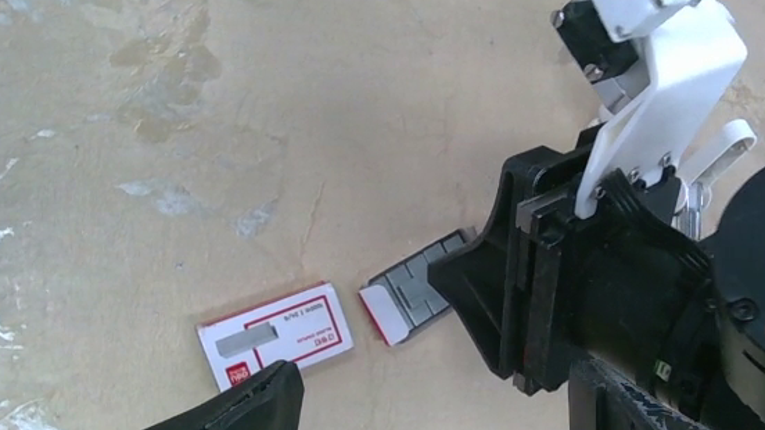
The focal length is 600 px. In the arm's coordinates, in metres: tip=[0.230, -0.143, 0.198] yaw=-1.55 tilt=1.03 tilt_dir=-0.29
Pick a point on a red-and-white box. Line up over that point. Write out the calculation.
Red-and-white box: at (290, 329)
Spot straight below the gripper: (293, 360)
Offset right in the picture ≈ -0.006 m
Offset up in the picture ≈ 0.016 m
Picture right, in the arm's axes = (cos(yaw), sin(yaw)) = (cos(-1.55), sin(-1.55)) = (0.021, -1.000)
Picture up, in the arm's axes = (-sin(yaw), cos(yaw)) = (1.000, 0.021)
Move = offset right · picture right + offset up · picture up = -0.006 · (0.021, -1.000) + 0.016 · (1.000, 0.021) = (0.016, 0.006) m
New position = tip + move = (0.230, -0.143) + (0.016, 0.006) = (0.246, -0.137) m
Distance to move = √(0.016² + 0.006²) = 0.017 m
Lined up already (within 0.02 m)? 0.017 < 0.02, so yes
